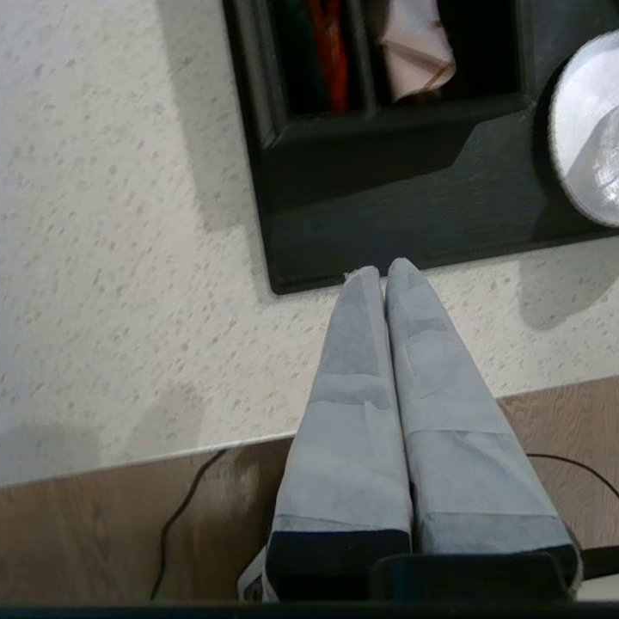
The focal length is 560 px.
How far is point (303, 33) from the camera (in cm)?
19.5
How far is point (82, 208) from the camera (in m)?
0.279
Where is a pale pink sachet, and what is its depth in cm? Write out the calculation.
Location: (417, 52)
Endpoints: (384, 52), (446, 37)
Size in the image = √((446 − 384)² + (52 − 37)²) = 64 px
True size ≈ 2.6 cm
Depth = focal length × true size / size in the image = 560 × 2.6 / 64 = 22.8 cm
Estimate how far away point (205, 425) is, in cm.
31.4
